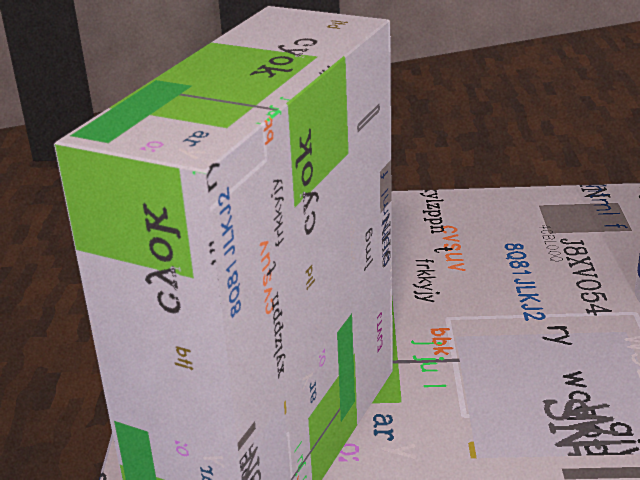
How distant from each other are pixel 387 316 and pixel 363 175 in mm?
103

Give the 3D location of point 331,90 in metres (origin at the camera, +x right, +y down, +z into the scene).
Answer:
(0.005, -0.062, 0.411)

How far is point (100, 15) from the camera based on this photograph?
2.545 metres

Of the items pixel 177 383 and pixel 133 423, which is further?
pixel 133 423

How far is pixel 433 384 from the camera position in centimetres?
55.1

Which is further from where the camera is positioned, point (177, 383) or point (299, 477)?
point (299, 477)

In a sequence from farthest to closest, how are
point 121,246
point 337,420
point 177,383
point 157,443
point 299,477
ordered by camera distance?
point 337,420 → point 299,477 → point 157,443 → point 177,383 → point 121,246

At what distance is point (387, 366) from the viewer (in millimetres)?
551

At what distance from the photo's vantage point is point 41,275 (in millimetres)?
1980

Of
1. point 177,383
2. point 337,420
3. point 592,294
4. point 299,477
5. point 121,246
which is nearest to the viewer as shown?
point 121,246

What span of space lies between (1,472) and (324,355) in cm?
119.2

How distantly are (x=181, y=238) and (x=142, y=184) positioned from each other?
0.077ft

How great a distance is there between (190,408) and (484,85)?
95.18 inches

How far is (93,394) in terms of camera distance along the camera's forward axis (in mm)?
1656

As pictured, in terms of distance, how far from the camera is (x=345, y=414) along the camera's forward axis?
504 mm

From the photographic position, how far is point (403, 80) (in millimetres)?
2766

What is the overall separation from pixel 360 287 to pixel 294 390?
73 mm

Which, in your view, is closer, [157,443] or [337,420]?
[157,443]

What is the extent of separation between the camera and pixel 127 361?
40.0 centimetres

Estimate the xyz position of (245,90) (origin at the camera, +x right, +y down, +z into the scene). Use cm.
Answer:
(-2.9, -5.9, 39.0)

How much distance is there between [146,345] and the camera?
1.278ft

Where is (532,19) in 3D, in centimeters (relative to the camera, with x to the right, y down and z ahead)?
(63.8, -66.2, 296.8)

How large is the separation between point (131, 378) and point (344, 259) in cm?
11.5
